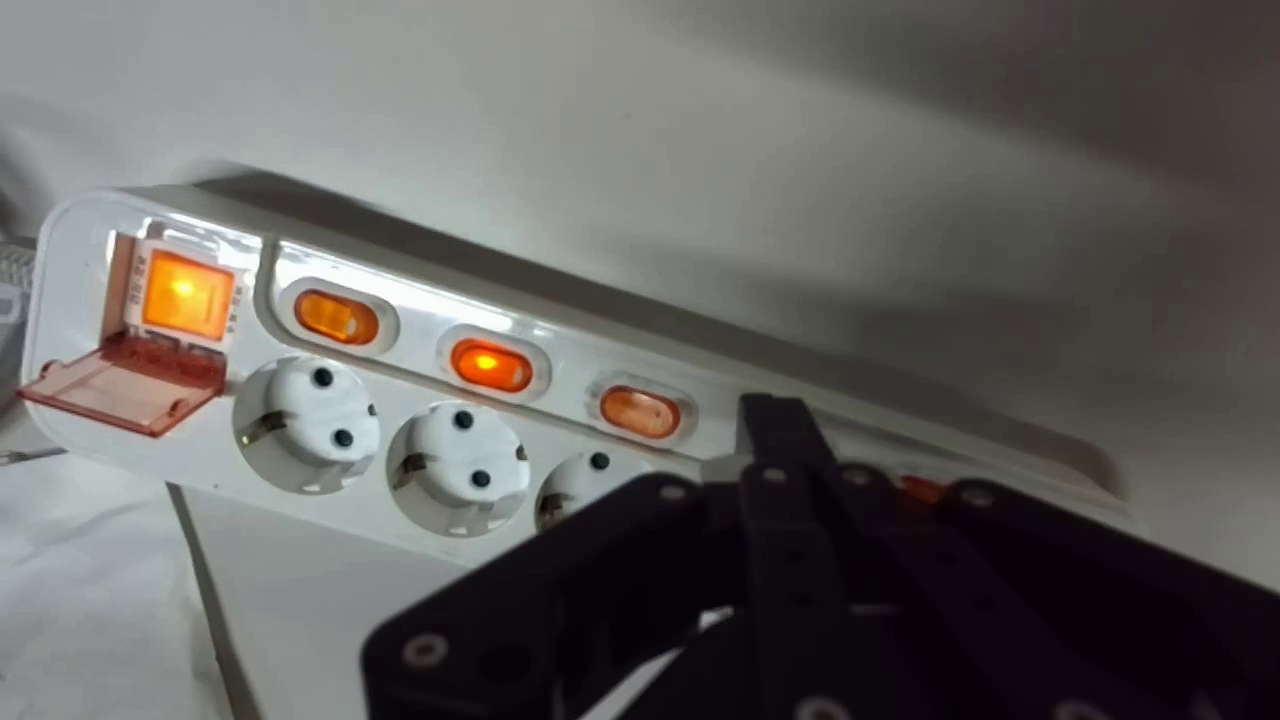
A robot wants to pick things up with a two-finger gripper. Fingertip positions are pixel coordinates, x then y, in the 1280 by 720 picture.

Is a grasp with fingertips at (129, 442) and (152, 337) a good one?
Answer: Yes

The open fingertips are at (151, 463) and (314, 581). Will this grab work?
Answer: No

